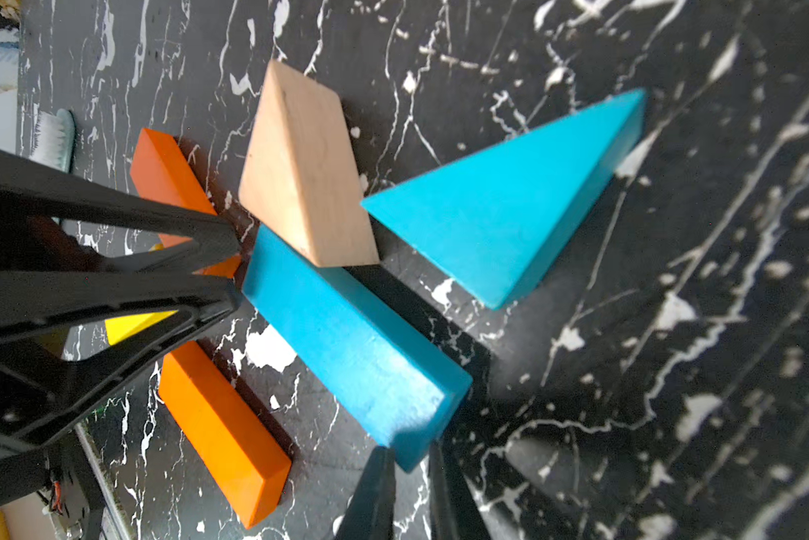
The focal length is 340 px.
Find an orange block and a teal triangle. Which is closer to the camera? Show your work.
Orange block: at (248, 463), depth ≈ 13.6 cm
Teal triangle: at (492, 213), depth ≈ 6.3 cm
Comparison: 6.3 < 13.6
Closer: teal triangle
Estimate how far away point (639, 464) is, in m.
0.08
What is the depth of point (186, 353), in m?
0.17
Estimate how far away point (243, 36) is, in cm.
14.7
